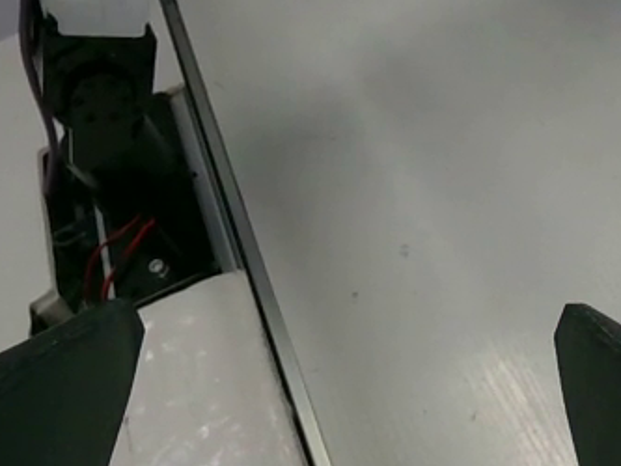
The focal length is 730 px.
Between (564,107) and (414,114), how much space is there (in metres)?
0.101

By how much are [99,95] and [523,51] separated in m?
0.285

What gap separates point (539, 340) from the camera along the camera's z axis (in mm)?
374

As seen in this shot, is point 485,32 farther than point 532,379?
Yes

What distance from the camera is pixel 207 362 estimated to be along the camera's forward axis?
16.90 inches

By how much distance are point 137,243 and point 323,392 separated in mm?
174

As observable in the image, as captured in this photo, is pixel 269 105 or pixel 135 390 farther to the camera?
pixel 269 105

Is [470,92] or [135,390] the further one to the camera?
[470,92]

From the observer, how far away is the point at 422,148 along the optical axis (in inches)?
18.97

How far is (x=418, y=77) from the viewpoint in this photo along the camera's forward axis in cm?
52.4

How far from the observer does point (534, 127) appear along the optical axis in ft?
1.507

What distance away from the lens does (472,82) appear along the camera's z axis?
0.502 m

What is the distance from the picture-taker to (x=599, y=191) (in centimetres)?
41.4

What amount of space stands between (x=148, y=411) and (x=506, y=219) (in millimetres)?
235

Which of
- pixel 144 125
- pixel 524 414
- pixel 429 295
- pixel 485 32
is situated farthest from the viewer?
pixel 485 32

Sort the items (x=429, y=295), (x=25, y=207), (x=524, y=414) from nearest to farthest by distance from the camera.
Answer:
(x=524, y=414) < (x=429, y=295) < (x=25, y=207)

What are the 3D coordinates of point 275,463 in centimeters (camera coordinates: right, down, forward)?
(-1.8, 11.8, 37.9)

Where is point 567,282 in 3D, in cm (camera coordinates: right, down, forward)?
(14.0, 2.7, 38.7)

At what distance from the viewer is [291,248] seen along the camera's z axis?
0.468 m

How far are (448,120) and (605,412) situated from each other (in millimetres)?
389

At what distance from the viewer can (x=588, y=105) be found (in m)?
0.455

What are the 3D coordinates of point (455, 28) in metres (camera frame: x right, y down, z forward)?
(0.110, -0.154, 0.543)

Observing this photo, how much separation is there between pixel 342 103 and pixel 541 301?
0.728 feet
